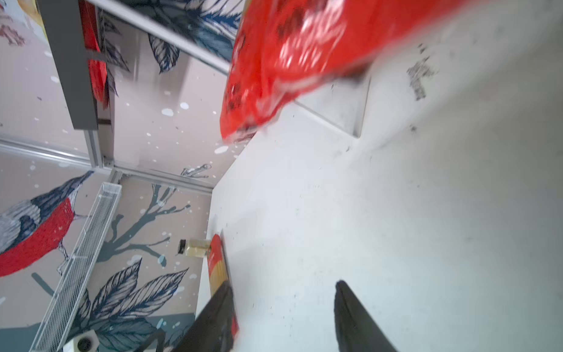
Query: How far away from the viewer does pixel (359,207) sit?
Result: Roughly 24.8 cm.
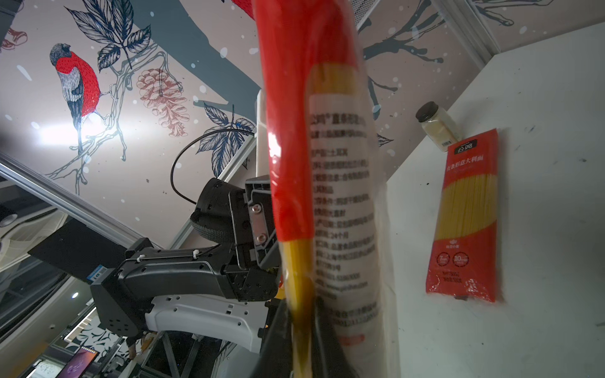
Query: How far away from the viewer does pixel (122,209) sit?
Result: Roughly 62.4 cm.
